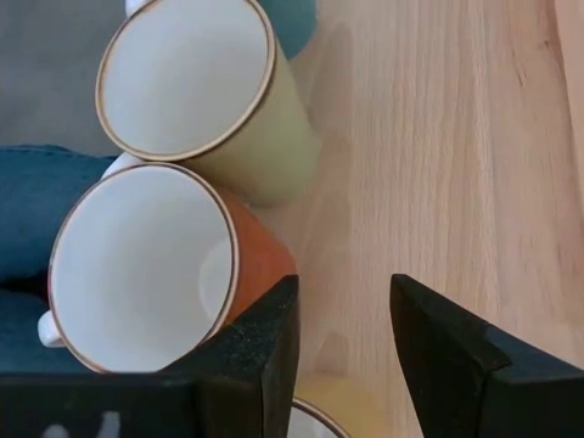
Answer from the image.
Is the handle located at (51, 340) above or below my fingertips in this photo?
Below

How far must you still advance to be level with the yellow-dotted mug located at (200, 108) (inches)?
3.8 in

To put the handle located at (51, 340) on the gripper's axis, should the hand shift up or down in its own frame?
Down

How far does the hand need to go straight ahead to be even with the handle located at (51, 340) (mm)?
55 mm

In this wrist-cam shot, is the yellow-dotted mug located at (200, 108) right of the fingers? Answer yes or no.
No

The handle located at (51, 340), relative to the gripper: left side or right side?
Left

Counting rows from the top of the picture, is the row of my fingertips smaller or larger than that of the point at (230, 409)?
Smaller

